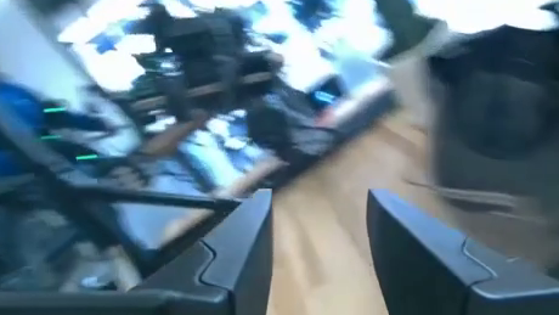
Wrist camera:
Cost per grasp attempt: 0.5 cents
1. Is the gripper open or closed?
The gripper is open, with a gap between its two fingers.
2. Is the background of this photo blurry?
Yes, the background is blurry.
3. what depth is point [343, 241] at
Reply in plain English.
Point [343, 241] is at a depth of 56.2 cm.
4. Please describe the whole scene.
Two dark gripper fingers point into a blurry, tilted indoor view with a light brown floor. Bright window-like areas and dark equipment or furniture fill the upper left, and a large grey and black shape stands on the right.
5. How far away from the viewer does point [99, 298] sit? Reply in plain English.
Looking through the camera, point [99, 298] is about 3.5 cm away.
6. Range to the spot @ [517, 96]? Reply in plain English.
The spot @ [517, 96] appears at a camera distance of 42.8 cm.
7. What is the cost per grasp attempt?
0.5 cents
